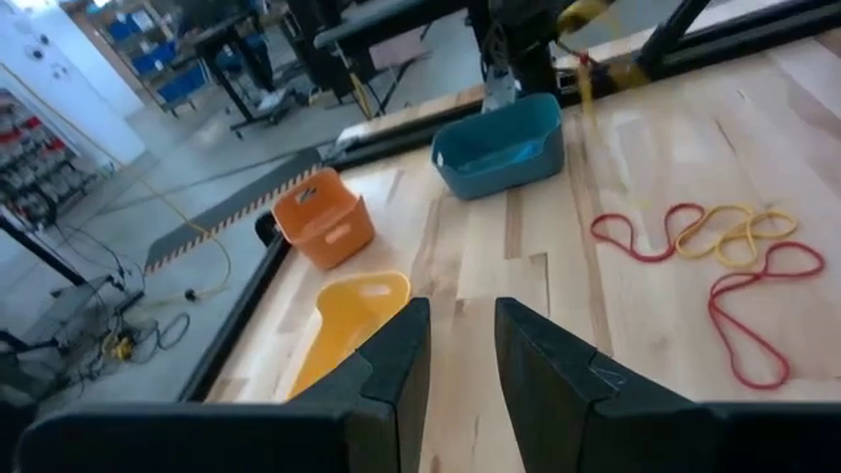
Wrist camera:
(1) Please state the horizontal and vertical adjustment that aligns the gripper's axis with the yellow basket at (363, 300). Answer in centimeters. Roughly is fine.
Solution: It's 7 cm left and 14 cm down in the gripper's frame.
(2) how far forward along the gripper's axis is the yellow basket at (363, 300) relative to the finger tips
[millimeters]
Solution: Looks like 269 mm.
